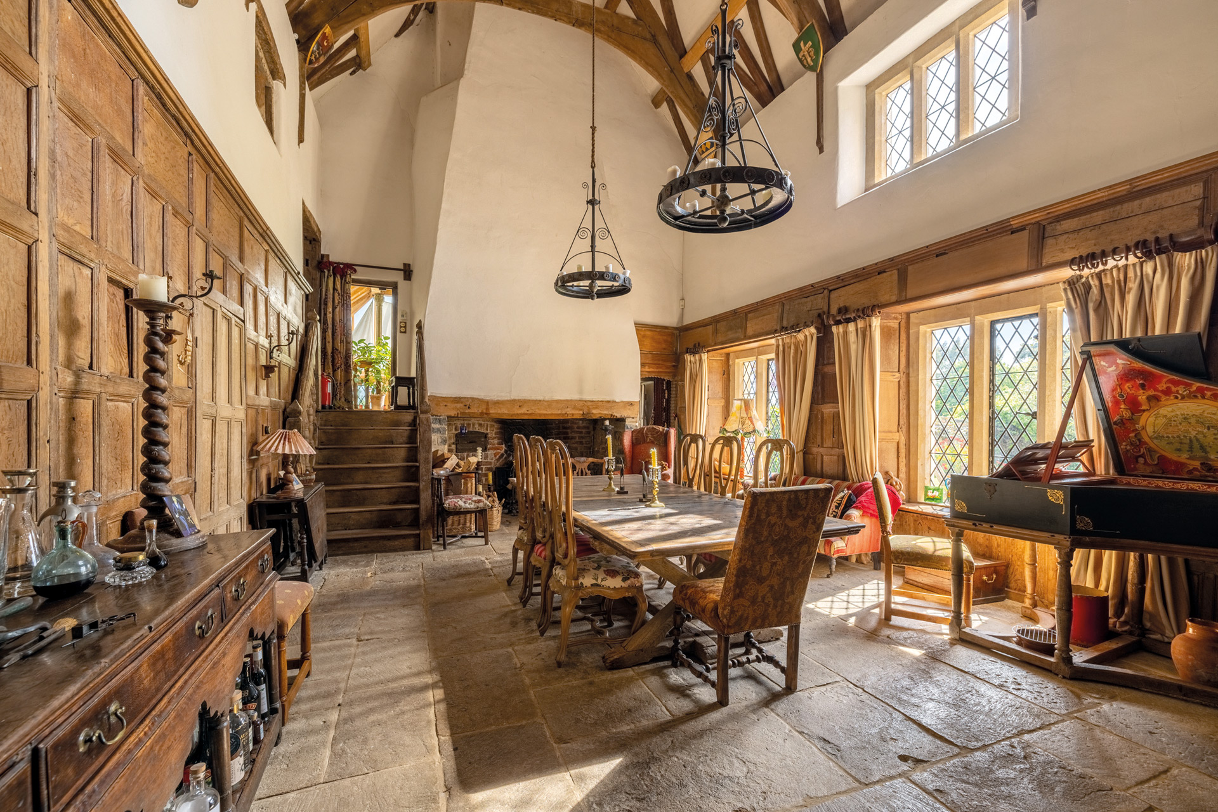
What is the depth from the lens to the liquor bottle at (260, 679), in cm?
190.4
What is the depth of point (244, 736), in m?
1.574
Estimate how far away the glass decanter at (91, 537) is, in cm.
133.9
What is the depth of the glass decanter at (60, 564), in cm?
112.8
